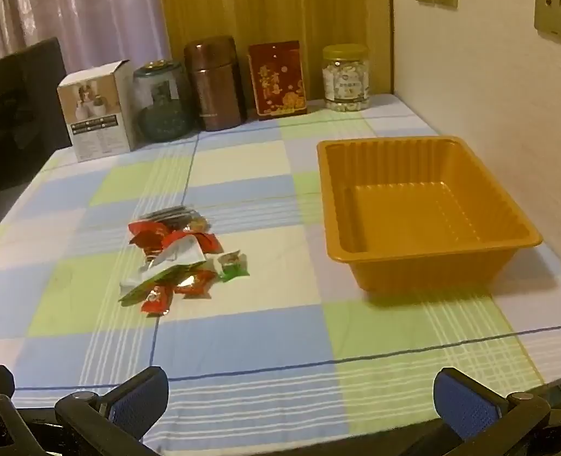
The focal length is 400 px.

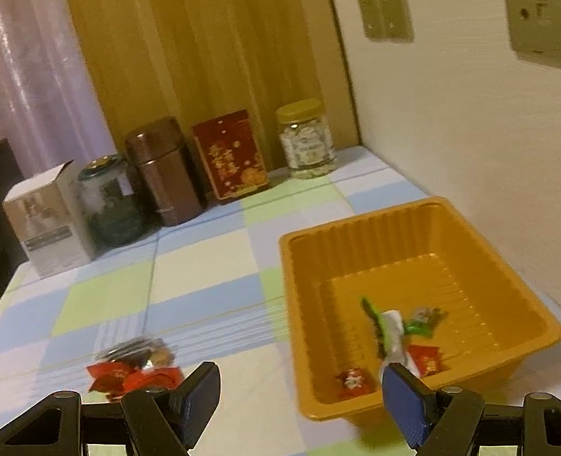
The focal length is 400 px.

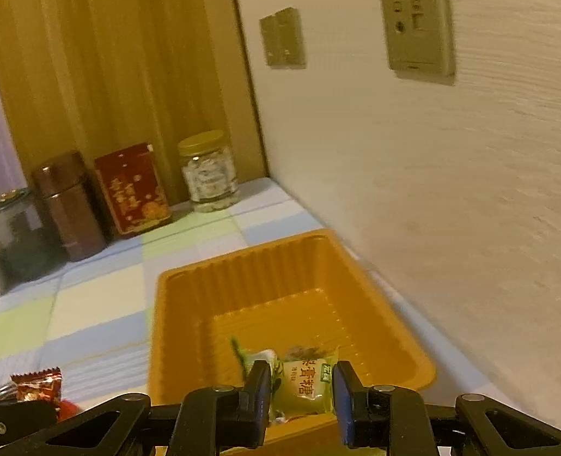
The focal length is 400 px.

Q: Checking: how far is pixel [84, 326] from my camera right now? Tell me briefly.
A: It's about 52.0 centimeters away.
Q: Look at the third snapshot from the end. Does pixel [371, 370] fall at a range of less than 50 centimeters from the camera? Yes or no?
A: yes
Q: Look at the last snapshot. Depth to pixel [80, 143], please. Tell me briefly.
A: Estimated at 74.2 centimeters.
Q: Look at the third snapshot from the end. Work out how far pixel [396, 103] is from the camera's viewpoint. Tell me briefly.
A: It's 88.3 centimeters away.
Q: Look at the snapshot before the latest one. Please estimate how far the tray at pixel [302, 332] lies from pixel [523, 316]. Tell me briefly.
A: Roughly 19.5 centimeters in a straight line.
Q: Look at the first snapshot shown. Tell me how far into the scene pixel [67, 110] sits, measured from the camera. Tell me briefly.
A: Depth: 75.7 centimeters.
